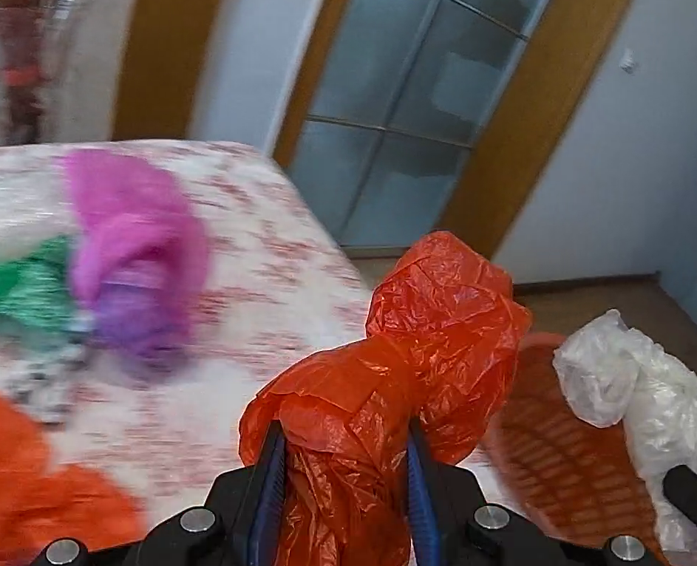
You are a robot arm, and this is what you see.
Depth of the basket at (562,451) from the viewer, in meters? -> About 0.473 m.
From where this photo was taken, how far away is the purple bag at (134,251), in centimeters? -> About 20.6 cm.
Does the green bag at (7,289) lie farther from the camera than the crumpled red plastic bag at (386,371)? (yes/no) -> Yes.
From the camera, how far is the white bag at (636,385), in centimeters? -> About 19.7 cm.
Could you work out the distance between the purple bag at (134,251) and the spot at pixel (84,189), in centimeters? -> About 5.3 cm.
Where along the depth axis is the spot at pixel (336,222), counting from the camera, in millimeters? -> About 1683 mm.
